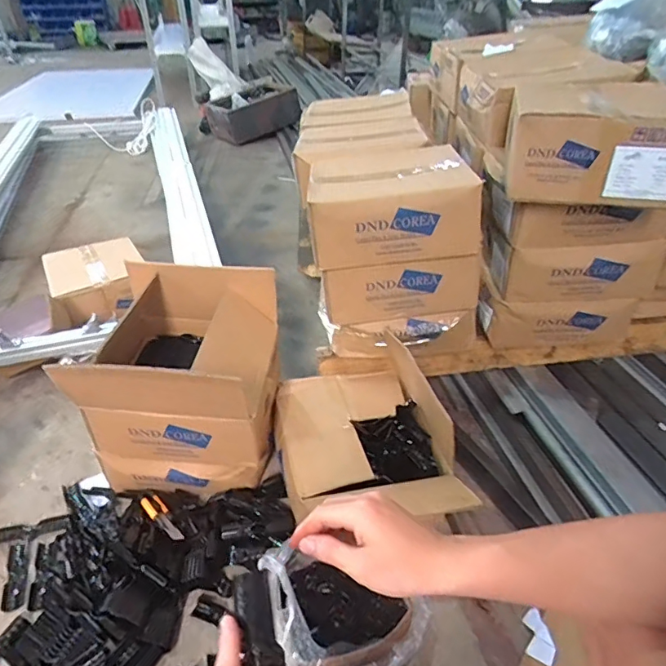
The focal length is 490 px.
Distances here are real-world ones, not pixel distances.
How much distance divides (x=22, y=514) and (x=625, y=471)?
1198 mm

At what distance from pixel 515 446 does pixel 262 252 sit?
1182 mm

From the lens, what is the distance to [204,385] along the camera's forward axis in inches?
30.01

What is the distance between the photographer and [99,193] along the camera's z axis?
7.464 ft

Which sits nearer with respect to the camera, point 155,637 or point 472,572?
point 472,572

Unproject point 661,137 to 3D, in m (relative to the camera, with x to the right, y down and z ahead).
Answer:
(0.498, -0.297, 0.748)

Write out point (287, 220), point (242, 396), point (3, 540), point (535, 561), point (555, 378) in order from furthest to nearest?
point (287, 220) > point (555, 378) > point (3, 540) > point (242, 396) > point (535, 561)

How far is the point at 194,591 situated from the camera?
842 millimetres

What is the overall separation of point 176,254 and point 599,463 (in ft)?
3.934

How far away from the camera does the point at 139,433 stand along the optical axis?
88.5 cm

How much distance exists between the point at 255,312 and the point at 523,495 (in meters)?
0.649

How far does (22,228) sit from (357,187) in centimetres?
172.8

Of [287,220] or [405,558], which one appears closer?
[405,558]

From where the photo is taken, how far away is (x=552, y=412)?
3.610 ft

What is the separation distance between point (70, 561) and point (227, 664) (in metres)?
0.682

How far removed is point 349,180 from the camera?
0.951m

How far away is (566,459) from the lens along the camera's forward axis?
3.319 ft

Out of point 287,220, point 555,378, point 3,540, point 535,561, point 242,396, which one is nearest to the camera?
point 535,561

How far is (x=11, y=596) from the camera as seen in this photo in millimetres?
847

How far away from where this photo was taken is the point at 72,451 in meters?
1.100

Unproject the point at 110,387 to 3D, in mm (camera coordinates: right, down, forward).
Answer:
(-350, 85, 775)

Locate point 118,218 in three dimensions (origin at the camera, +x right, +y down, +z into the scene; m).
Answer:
(-0.932, -0.499, 2.144)

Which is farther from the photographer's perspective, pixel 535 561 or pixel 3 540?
pixel 3 540
